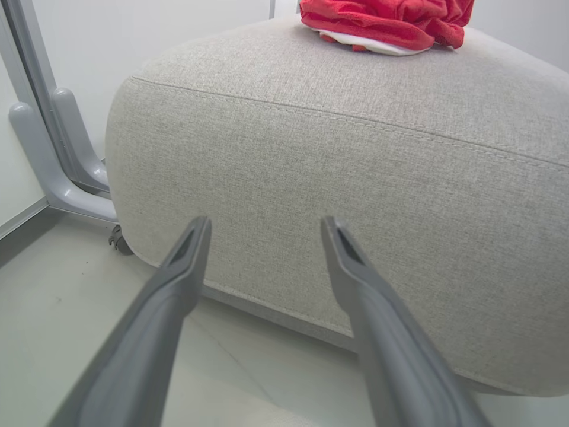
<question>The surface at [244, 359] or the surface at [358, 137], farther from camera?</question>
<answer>the surface at [244, 359]</answer>
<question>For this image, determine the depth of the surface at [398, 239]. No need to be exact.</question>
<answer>23 cm</answer>
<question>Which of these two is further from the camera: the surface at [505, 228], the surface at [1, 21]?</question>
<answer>the surface at [1, 21]</answer>
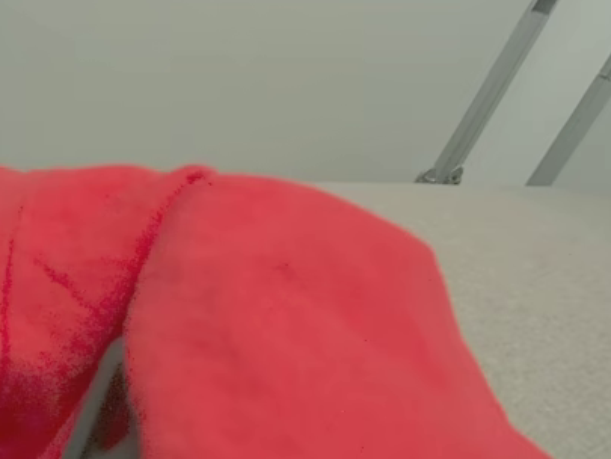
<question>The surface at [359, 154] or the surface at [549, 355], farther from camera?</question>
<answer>the surface at [359, 154]</answer>
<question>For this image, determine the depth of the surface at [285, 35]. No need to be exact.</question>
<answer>86 cm</answer>
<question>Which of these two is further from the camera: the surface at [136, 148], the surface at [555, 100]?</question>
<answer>the surface at [555, 100]</answer>
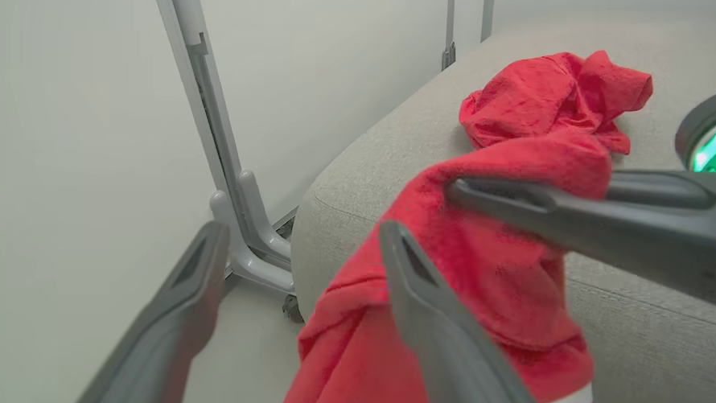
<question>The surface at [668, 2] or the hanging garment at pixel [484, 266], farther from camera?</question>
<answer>the surface at [668, 2]</answer>
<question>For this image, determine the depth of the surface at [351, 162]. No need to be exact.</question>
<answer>53 cm</answer>
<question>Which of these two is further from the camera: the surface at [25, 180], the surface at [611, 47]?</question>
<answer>the surface at [611, 47]</answer>
